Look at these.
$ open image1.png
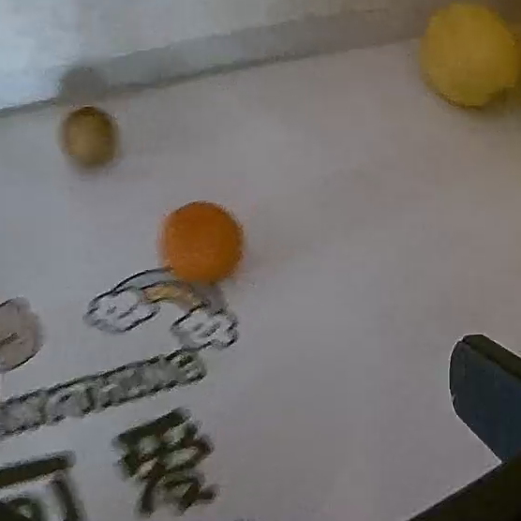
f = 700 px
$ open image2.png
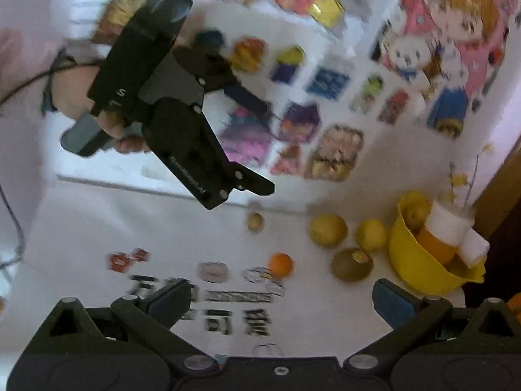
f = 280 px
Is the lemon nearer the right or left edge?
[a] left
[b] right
[b] right
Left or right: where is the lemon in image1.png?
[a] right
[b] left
[a] right
